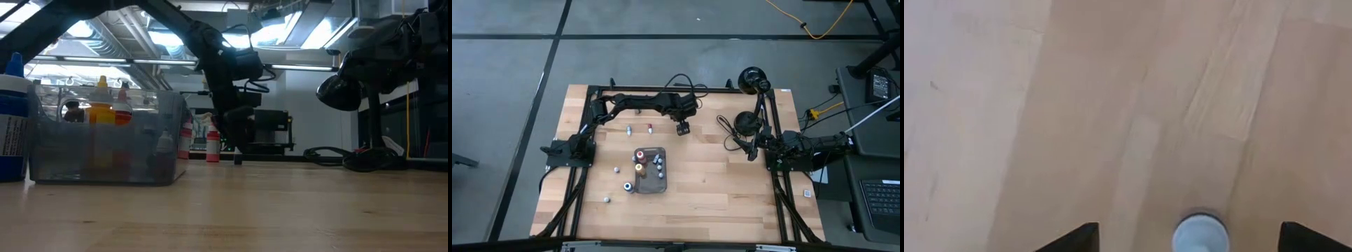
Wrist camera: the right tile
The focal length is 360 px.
depth reading for the tiny food coloring bottle at <1201, 245> = 107 mm
side offset the tiny food coloring bottle at <1201, 245> = 2 mm right
